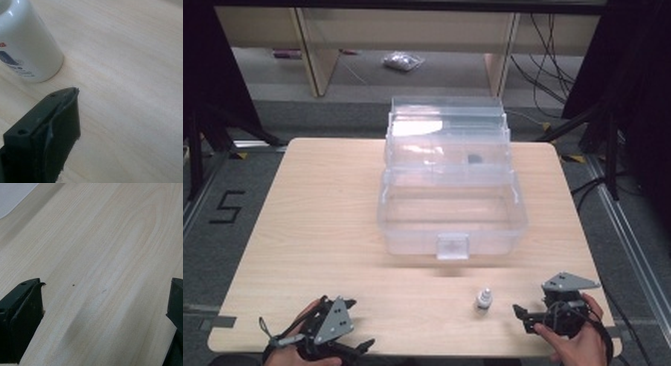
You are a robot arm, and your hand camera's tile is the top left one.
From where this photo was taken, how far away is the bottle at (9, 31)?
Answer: Its depth is about 11.5 centimetres.
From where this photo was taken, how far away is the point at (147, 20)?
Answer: Its depth is about 15.8 centimetres.
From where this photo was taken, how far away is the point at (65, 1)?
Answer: Its depth is about 18.1 centimetres.
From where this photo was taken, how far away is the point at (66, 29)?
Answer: Its depth is about 17.0 centimetres.
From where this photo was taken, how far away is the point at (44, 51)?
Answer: Its depth is about 13.8 centimetres.
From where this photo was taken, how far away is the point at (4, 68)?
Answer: Its depth is about 16.8 centimetres.
